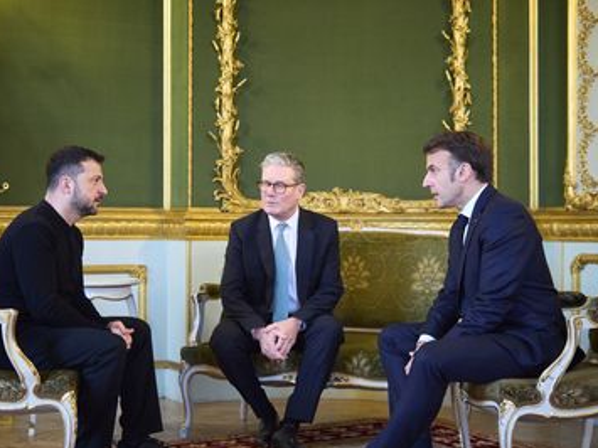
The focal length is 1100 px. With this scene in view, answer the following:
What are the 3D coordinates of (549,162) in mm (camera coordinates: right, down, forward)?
(1372, -337, 6051)

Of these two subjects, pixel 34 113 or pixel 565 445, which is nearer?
pixel 565 445

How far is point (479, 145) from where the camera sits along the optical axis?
3899 mm

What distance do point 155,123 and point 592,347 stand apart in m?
2.82

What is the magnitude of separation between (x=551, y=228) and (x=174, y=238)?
202 cm

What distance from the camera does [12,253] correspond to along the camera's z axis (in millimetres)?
3791

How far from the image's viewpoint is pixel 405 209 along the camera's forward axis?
6071 millimetres

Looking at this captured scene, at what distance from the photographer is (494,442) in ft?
15.6

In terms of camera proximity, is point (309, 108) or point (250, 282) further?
point (309, 108)

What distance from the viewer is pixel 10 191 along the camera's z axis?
5642mm

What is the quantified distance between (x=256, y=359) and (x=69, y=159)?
1194 mm

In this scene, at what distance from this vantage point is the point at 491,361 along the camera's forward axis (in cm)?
364

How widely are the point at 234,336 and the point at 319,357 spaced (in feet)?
1.21

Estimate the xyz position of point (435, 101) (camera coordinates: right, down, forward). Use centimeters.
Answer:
(76, -68, 614)

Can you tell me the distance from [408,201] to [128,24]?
1823mm

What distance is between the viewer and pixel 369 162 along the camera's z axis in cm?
611

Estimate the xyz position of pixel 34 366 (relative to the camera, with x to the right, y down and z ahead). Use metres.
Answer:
(-0.89, 0.48, 3.67)

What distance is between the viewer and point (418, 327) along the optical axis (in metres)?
4.19

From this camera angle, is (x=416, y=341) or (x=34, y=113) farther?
(x=34, y=113)

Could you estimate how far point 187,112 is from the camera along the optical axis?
19.5 feet

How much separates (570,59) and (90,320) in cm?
312
